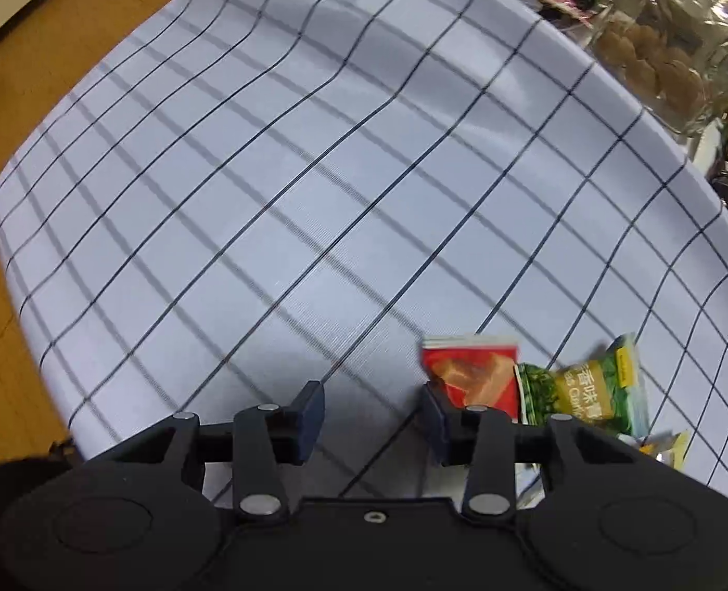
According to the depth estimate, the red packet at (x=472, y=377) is 6.5 inches from the camera.
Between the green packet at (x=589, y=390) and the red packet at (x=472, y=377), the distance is 2.2 inches.
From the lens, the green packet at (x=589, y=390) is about 5.8 inches away.
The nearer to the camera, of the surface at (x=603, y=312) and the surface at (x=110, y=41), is the surface at (x=603, y=312).
